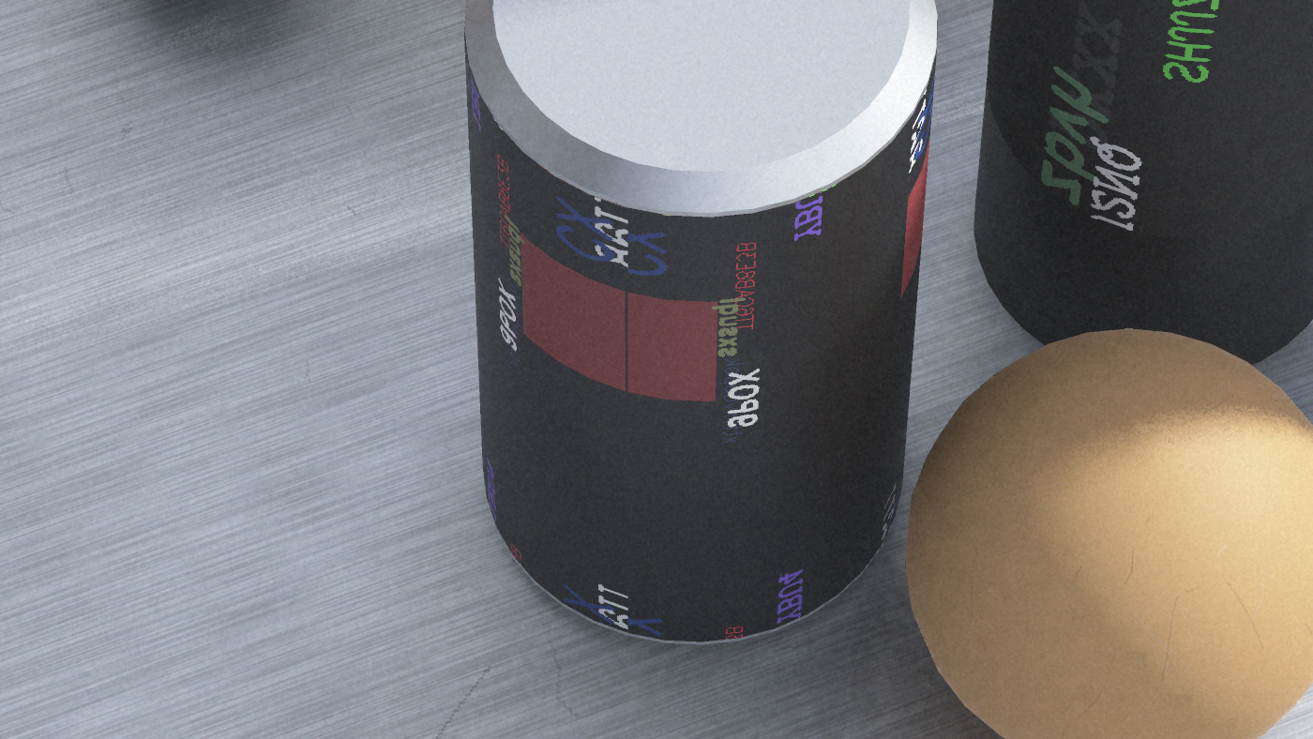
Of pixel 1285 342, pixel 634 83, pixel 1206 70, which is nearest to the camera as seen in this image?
pixel 634 83

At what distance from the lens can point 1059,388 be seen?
2.518 ft

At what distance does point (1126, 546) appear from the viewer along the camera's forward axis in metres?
0.753

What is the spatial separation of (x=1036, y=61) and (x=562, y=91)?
10.1 centimetres

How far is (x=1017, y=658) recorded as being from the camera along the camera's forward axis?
763mm

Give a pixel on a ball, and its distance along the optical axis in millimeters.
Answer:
(1119, 544), 754 millimeters

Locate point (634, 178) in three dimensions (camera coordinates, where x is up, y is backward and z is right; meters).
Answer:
(0.026, -0.717, -0.003)

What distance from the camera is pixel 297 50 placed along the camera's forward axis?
881mm

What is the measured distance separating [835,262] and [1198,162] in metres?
0.082

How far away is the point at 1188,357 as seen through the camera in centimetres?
77.2

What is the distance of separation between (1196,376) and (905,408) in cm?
5.4

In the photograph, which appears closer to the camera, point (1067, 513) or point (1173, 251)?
point (1067, 513)

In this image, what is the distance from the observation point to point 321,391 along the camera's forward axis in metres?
0.842

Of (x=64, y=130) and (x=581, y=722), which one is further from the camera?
(x=64, y=130)

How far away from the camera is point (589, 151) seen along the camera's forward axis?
2.358 feet

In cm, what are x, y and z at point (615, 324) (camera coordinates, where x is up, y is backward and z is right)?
(0.6, -74.3, -0.6)

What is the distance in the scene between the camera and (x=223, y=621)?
2.685 feet

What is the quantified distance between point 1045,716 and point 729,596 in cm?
5.9
